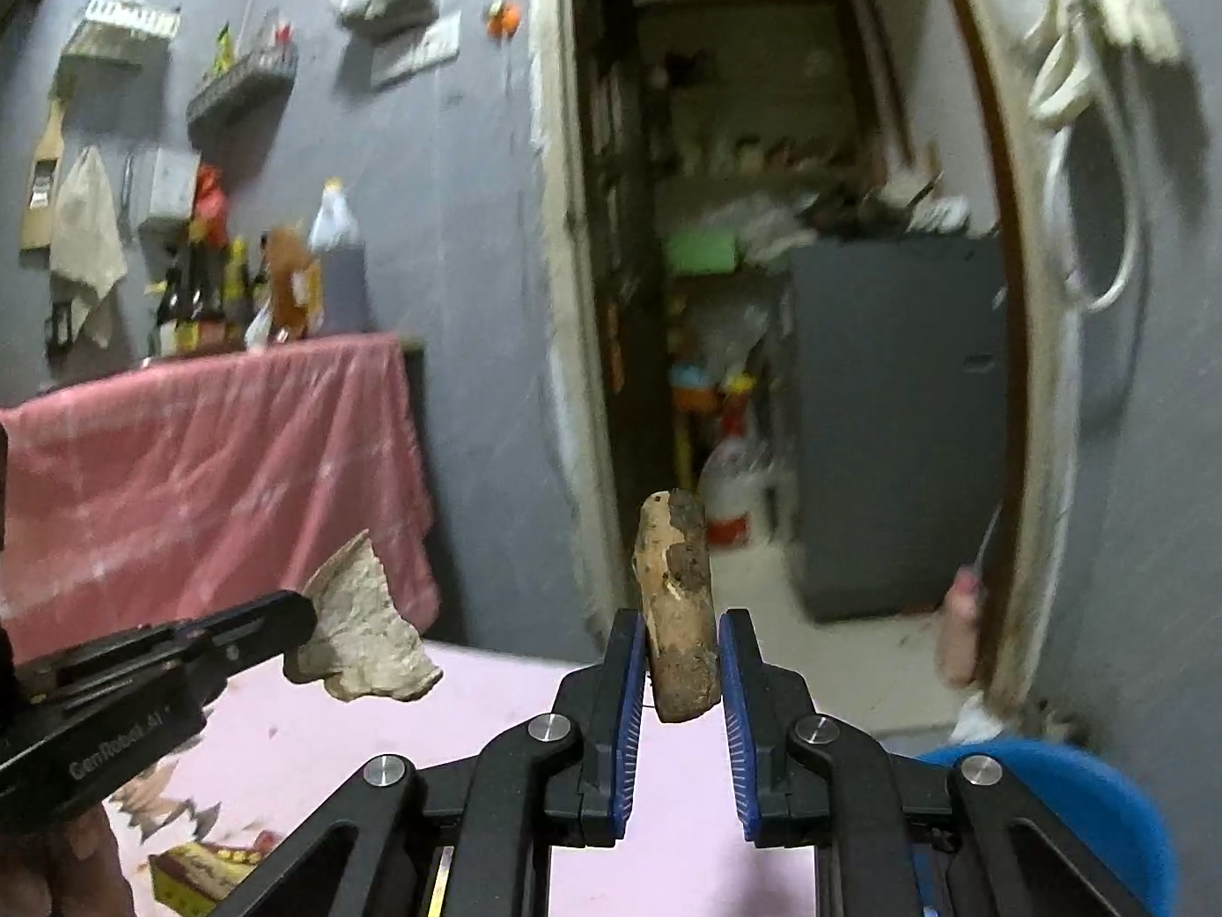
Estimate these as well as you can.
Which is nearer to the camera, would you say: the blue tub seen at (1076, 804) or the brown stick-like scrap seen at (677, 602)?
the brown stick-like scrap

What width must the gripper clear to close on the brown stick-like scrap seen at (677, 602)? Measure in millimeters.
17 millimeters

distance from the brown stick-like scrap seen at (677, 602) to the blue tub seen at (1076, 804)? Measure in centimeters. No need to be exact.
43 centimeters

